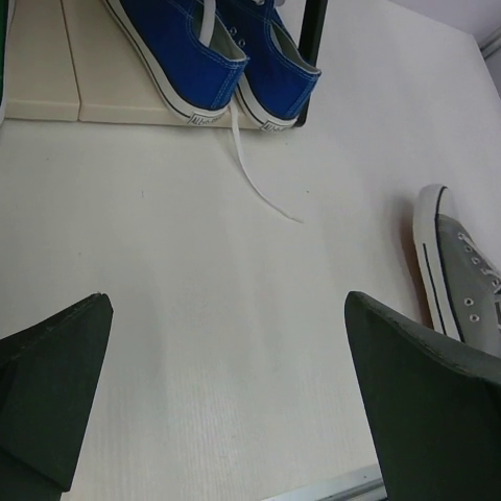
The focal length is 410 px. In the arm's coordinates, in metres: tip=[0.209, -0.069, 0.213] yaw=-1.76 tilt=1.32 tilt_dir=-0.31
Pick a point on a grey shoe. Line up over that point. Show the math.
Grey shoe: pixel (462, 282)
Going straight down, the gripper lands at: (116, 372)
Gap right in the image ≈ 0.347 m
Gap up in the image ≈ 0.106 m
Image right, in the arm's axes = (cos(yaw), sin(yaw)) = (cos(-1.76), sin(-1.76)) = (-0.188, -0.982)
Image up, in the arm's axes = (-sin(yaw), cos(yaw)) = (0.982, -0.188)
Move = gap right · image right + gap up · image up = 0.347 · (-0.188, -0.982) + 0.106 · (0.982, -0.188) = (0.039, -0.361) m
Target = tip + move = (0.209, -0.069) + (0.039, -0.361) = (0.248, -0.430) m
Length of the move = √(0.039² + (-0.361)²) = 0.363 m
Lined up already (within 0.02 m)? 0.363 ≥ 0.02, so no
